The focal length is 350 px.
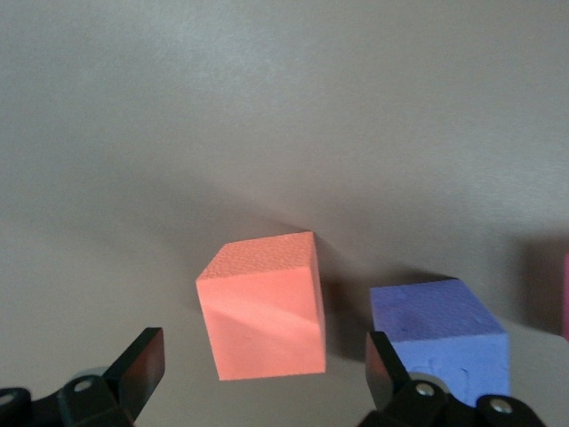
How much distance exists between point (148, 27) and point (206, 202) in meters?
0.112

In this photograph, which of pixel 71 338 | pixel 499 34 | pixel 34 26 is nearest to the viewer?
pixel 499 34

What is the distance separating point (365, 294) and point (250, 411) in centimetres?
13.1

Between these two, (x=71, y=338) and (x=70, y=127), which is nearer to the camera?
(x=70, y=127)

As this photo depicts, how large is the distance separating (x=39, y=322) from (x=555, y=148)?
37.5 cm

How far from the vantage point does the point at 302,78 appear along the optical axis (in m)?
0.205

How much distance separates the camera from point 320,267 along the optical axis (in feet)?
0.760

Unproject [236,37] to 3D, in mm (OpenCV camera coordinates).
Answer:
(-30, -106, 203)

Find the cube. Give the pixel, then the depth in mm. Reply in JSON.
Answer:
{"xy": [263, 305], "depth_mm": 173}

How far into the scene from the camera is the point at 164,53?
8.24 inches

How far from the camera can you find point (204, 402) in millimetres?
267

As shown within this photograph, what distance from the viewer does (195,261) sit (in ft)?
0.786

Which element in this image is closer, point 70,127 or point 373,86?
point 373,86

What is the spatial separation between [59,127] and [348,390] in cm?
27.2

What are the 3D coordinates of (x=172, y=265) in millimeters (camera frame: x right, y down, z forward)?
(-81, 34, 242)

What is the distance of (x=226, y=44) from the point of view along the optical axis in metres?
0.205

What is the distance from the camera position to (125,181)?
0.230m

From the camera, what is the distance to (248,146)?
0.714 feet
